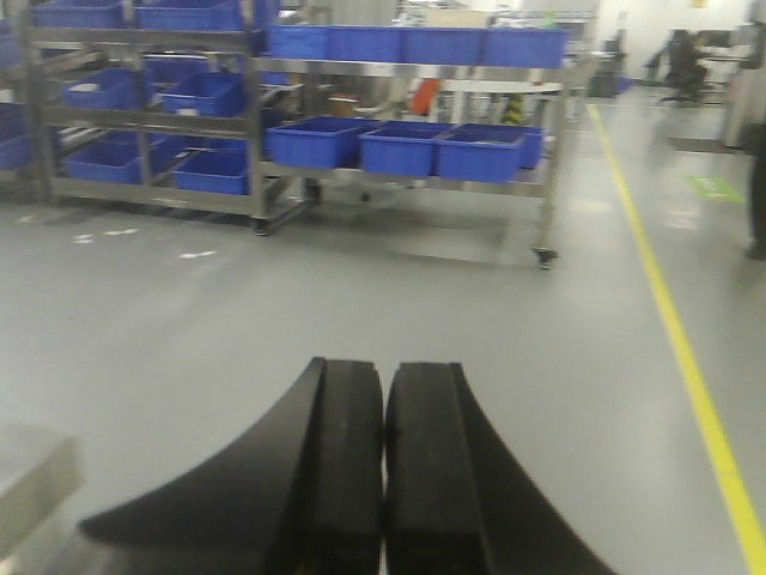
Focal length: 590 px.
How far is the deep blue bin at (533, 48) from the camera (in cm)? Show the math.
Actual size ≈ 31.3 cm
Opposite edges: (486, 48), (565, 48)
Size in the image = 565 - 486 = 79 px
Distance from the camera = focal length · actual size / size in the image = 590 · 31.3 / 79 = 233.8 cm
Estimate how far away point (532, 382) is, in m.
1.817
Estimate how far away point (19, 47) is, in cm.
304.3
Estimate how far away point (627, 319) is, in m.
2.211
